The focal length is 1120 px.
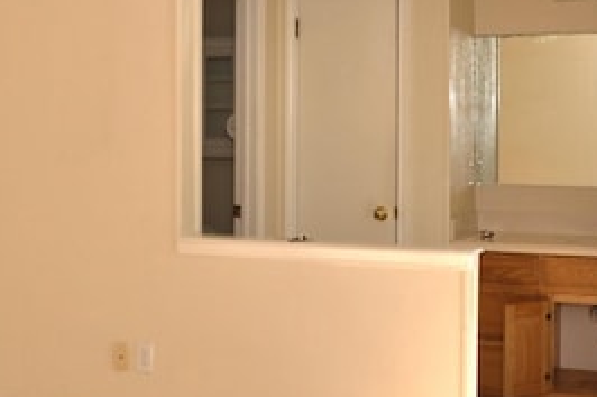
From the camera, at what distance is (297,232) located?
5.97 metres

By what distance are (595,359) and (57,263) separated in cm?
269

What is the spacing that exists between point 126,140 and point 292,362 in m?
1.16

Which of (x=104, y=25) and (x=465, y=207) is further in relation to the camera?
(x=465, y=207)

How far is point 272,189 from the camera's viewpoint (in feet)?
19.2

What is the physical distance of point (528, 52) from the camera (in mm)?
5845

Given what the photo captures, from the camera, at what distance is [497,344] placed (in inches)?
211

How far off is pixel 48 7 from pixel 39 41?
0.51 feet

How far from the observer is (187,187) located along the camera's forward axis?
472 cm

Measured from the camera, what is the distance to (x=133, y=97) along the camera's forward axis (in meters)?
4.72

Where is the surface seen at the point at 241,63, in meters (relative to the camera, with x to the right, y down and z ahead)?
(-0.30, -0.70, 5.77)

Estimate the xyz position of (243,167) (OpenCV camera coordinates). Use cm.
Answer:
(-28, -16, 573)

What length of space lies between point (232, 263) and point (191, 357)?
44cm

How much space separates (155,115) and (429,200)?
1.61m

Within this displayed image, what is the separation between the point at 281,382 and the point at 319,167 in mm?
1613

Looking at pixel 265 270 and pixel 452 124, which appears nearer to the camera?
pixel 265 270

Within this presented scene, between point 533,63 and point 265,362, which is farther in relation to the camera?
point 533,63

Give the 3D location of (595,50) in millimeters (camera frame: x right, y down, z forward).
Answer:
(1466, -738, 5684)

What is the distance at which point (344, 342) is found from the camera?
4.47 metres

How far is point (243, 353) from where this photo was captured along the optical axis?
15.1 feet

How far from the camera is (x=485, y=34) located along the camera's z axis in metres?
5.92
